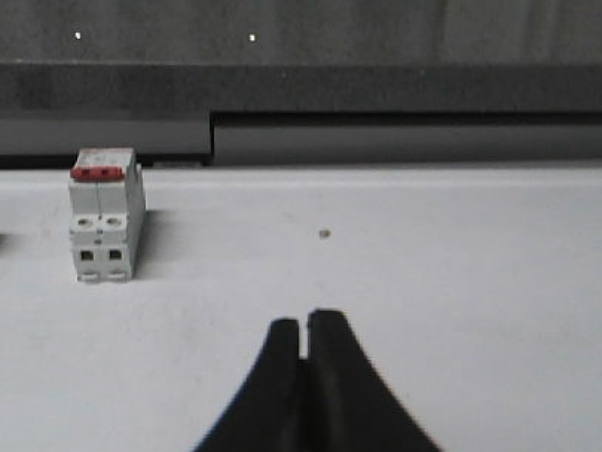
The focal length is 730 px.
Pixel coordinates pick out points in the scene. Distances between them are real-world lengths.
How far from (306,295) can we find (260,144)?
0.524ft

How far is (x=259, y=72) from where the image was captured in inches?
20.88

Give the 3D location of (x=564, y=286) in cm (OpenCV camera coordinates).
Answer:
(17.4, 3.9, 48.9)

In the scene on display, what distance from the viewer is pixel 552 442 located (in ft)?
1.284

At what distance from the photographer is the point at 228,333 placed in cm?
44.8

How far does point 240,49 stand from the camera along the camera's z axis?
1.791ft

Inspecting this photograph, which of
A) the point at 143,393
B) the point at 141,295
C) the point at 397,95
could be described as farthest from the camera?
the point at 397,95

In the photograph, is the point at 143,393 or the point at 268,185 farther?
the point at 268,185

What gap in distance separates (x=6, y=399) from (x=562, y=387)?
0.306m

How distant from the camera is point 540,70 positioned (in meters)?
0.540

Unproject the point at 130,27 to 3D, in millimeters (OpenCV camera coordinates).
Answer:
(-136, -158, 575)

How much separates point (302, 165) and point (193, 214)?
108mm

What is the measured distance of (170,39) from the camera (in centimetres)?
55.8

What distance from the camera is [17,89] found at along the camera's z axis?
1.743ft

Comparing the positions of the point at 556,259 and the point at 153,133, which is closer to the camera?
the point at 556,259

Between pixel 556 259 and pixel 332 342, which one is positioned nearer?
pixel 332 342

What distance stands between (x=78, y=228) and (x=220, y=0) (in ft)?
0.890

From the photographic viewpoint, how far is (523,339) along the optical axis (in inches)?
17.71

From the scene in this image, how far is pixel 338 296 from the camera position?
47.7 cm

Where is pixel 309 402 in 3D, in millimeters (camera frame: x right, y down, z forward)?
(1, 22, 92)

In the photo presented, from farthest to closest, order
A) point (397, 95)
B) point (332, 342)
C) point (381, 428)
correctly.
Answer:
1. point (397, 95)
2. point (332, 342)
3. point (381, 428)

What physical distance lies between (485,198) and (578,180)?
0.281 feet

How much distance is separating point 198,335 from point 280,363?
35.7 cm
